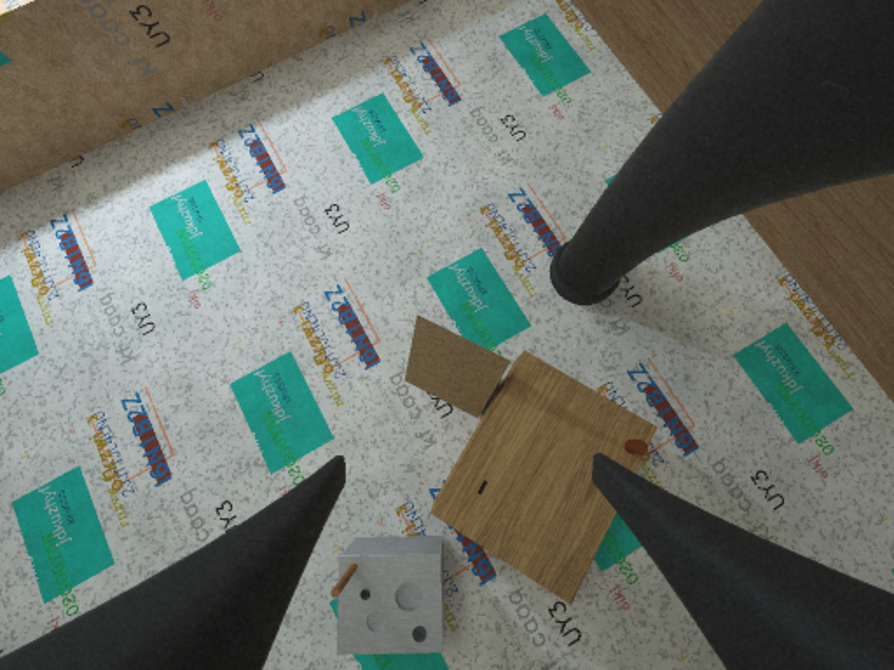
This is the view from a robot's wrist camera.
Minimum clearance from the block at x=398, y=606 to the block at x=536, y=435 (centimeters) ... 2.6
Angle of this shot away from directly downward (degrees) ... 13
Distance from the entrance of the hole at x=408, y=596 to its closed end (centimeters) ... 1.0
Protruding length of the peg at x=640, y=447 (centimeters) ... 2.2
